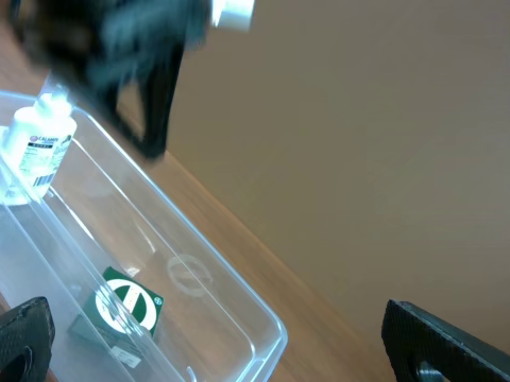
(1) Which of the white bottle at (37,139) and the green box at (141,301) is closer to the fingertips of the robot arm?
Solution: The green box.
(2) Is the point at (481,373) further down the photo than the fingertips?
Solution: Yes.
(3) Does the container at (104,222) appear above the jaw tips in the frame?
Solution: Yes.
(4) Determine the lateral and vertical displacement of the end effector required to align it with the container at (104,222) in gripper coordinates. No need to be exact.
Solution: Move 139 mm to the left and 122 mm down.
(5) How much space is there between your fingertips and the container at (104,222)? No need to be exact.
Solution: 321 mm away.
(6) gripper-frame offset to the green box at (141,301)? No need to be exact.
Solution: In the end effector's own frame, reaching the green box at (141,301) takes a move of 77 mm to the left, 145 mm down and 163 mm forward.
